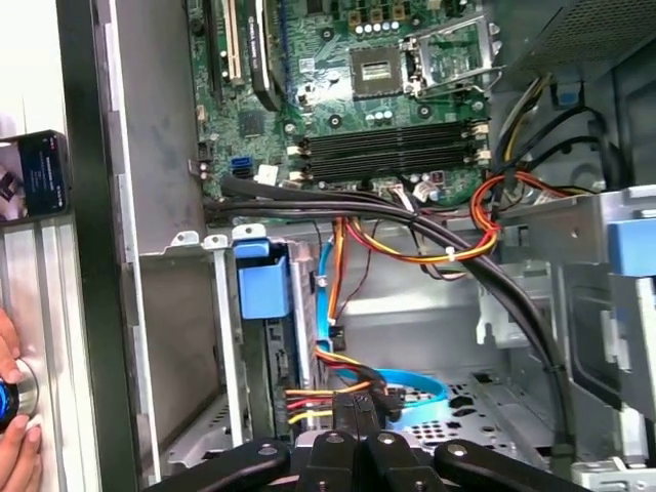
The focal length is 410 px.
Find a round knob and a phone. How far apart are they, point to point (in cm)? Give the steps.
Round knob: at (18, 399), depth ≈ 37.1 cm
Phone: at (35, 190), depth ≈ 37.1 cm
Gap across the image ≈ 19.4 cm
Depth gap = 37.1 - 37.1 = 0.0 cm
Total distance = √(gap across the image² + depth gap²) = √(19.4² + 0.0²) = 19.4 cm
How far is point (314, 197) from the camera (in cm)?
27.6
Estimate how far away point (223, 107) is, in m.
0.350
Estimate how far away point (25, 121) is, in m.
0.383
